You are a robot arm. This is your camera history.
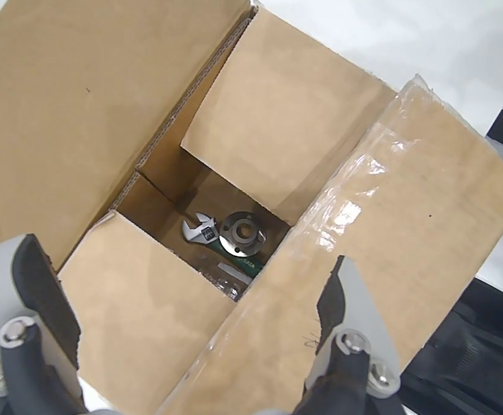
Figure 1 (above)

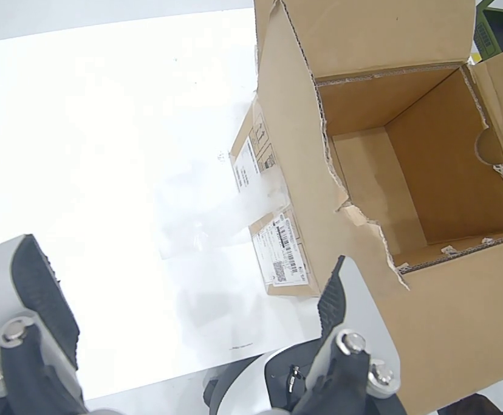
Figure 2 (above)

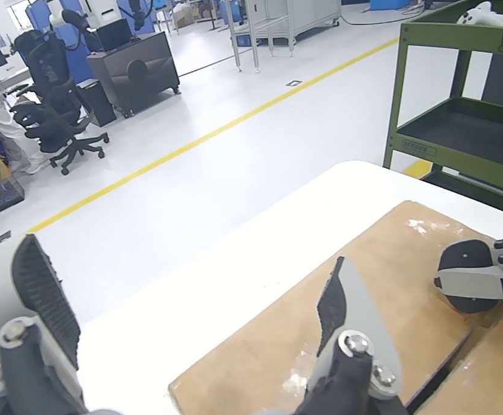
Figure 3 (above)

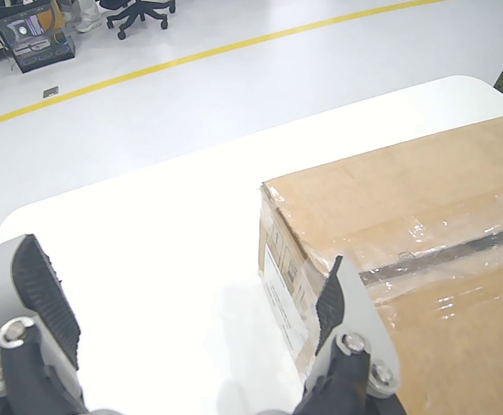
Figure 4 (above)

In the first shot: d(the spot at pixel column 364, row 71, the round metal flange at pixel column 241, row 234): 19.8 cm.
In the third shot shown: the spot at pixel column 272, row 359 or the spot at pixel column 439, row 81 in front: The spot at pixel column 272, row 359.
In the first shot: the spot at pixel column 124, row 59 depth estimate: 19.7 cm.
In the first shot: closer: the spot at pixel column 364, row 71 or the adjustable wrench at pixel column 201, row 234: The spot at pixel column 364, row 71.
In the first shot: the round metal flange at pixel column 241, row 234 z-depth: 35.4 cm.
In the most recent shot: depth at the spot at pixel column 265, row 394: 30.3 cm.
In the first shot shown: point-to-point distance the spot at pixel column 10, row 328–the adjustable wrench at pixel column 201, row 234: 28.7 cm.
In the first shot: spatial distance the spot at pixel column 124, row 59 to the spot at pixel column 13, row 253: 16.3 cm.
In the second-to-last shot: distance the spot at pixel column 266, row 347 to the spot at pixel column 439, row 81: 285.6 cm.
